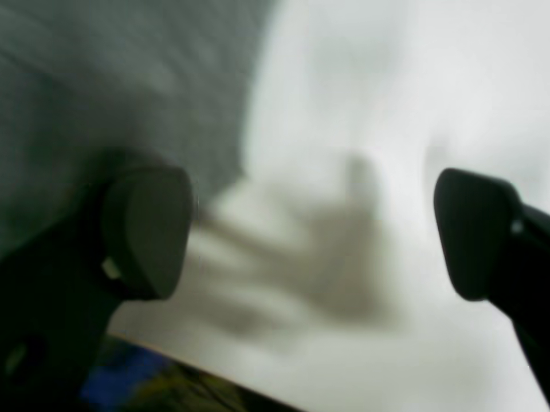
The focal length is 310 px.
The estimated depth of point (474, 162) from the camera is 149 millimetres.
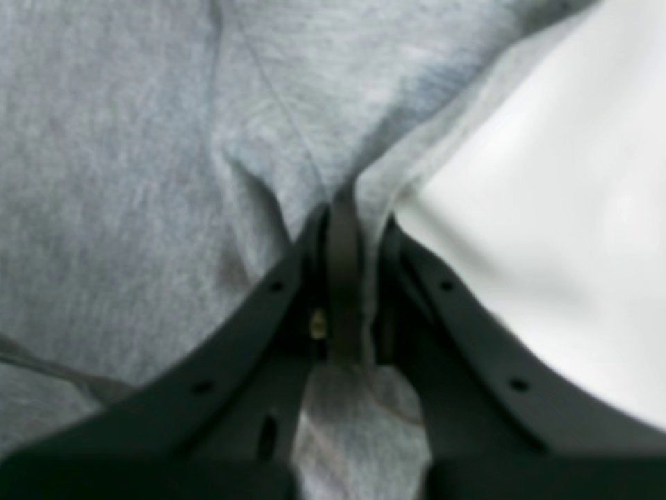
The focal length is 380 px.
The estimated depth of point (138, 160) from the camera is 144 millimetres.
